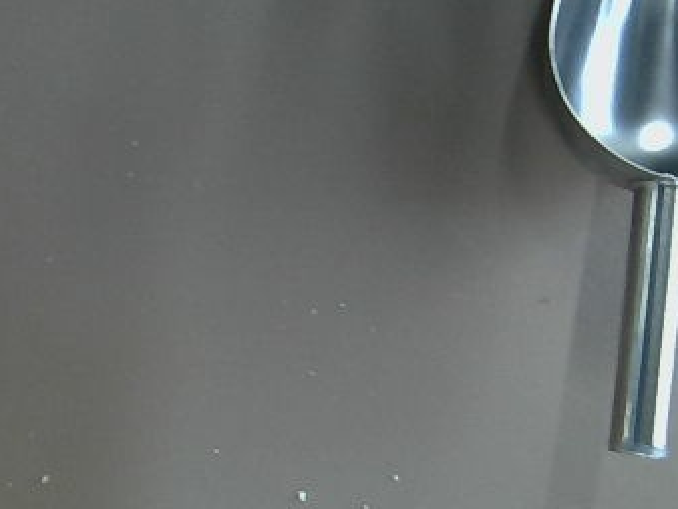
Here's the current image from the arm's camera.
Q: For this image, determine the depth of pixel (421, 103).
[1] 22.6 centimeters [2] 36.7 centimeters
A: 2
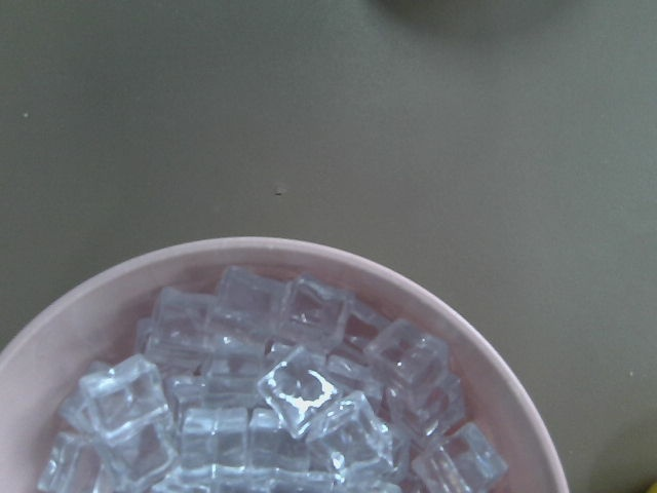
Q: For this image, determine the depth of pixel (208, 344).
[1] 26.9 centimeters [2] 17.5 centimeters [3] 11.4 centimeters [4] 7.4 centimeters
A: 2
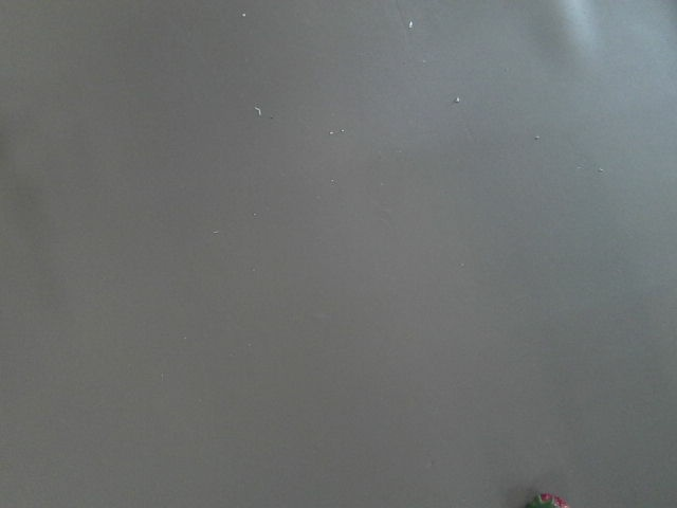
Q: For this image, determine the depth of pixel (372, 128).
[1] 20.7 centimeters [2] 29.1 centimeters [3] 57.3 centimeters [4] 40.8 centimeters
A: 4
